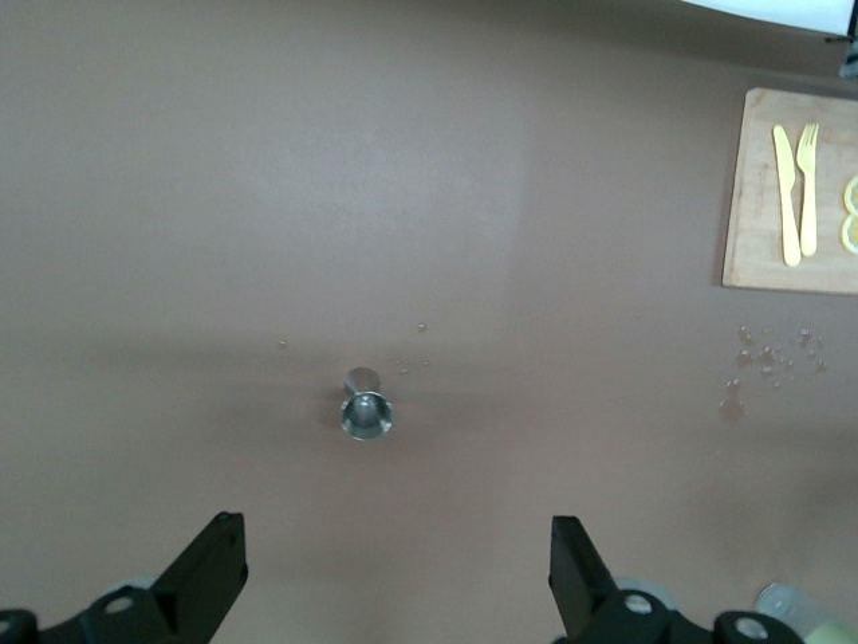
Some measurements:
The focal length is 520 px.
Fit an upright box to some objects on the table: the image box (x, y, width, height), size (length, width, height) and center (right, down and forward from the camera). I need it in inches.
1. small metal cup: [341, 368, 52, 73], [1.8, 1.7, 4.4], [-2.7, 3.3, 21.3] in

